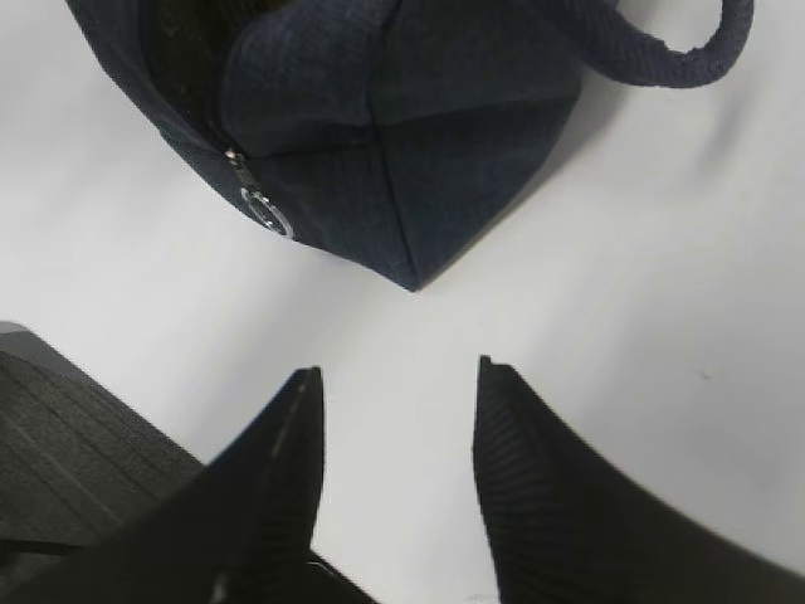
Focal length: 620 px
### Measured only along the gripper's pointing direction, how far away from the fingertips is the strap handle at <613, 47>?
Approx. 8.5 centimeters.

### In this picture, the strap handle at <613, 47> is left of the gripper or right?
The strap handle at <613, 47>? right.

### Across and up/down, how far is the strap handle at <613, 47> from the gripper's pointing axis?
The gripper should go 6.2 centimeters right and 6.0 centimeters up.

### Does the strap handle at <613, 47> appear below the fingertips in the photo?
No.

